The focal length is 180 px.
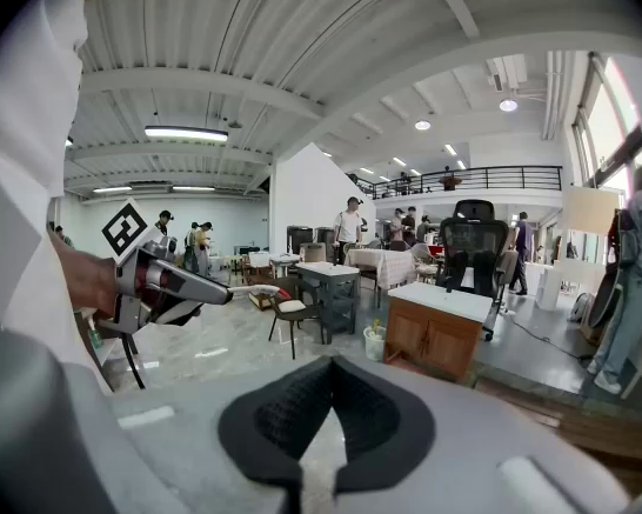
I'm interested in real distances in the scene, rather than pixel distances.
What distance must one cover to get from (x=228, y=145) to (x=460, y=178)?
296.22 inches

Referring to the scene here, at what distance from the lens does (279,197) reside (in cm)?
367.7

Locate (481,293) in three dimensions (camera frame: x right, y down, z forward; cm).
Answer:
(129.6, 27.5, 110.5)

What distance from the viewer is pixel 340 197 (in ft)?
16.994

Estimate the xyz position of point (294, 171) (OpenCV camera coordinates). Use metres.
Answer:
(-0.623, -1.996, 3.939)

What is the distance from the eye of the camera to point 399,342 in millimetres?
1112

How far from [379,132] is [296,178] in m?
5.405

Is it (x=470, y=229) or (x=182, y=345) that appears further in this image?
(x=182, y=345)

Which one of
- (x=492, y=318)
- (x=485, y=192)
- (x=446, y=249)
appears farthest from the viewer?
(x=485, y=192)

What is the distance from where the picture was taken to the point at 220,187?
17.627ft

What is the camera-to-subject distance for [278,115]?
2.350m

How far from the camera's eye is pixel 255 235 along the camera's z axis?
6.113 meters

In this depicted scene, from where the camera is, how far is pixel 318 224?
457.3 centimetres

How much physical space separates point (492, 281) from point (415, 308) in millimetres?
792

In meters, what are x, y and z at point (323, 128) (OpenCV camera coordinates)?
(0.024, -1.891, 2.337)

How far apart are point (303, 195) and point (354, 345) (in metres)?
3.522

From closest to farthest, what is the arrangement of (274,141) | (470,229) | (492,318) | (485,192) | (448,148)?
(470,229)
(492,318)
(274,141)
(485,192)
(448,148)

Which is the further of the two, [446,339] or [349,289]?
[349,289]

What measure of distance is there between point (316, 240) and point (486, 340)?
4004 mm

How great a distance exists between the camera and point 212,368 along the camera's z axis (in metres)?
1.380

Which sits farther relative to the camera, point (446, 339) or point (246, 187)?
point (246, 187)

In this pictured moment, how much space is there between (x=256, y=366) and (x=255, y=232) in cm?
529.0

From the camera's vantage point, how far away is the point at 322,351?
68.14 inches
